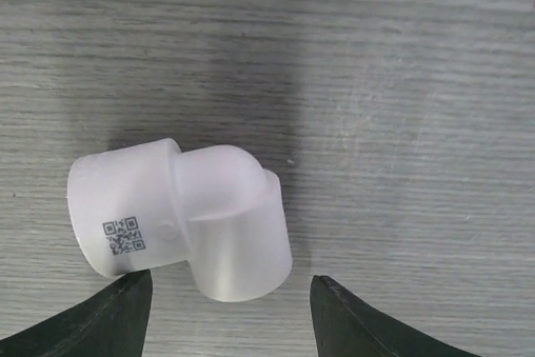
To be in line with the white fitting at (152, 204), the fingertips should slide 2.0 cm to the left.
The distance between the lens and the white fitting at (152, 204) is 11.0 cm.
